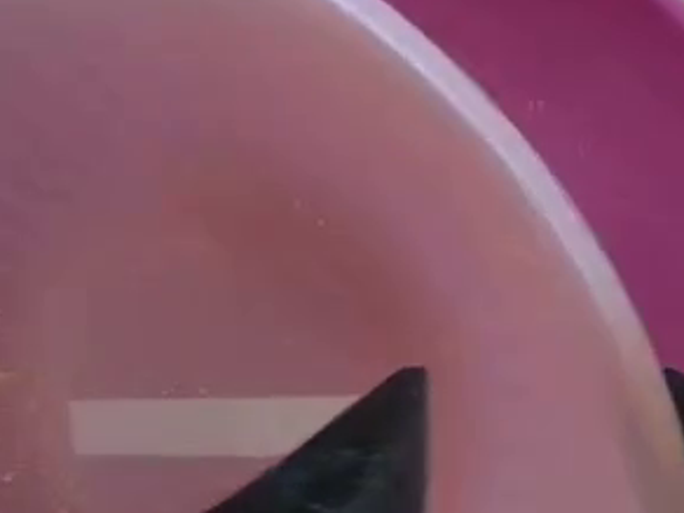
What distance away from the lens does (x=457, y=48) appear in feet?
0.450

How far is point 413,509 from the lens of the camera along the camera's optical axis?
8.8 centimetres

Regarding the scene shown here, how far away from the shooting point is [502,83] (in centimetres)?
13.6

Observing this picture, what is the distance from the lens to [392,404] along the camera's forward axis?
3.56 inches

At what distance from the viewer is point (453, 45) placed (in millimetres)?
137

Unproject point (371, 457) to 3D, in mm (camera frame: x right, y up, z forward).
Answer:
(3, -20, 76)

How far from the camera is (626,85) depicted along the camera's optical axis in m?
0.129

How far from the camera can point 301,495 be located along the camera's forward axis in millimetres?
69

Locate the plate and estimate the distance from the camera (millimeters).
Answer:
(650, 120), 128 millimeters

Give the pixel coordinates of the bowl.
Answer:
[134,308]

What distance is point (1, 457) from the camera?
0.147m

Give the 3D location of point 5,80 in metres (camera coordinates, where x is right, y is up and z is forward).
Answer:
(-0.045, 0.024, 0.113)
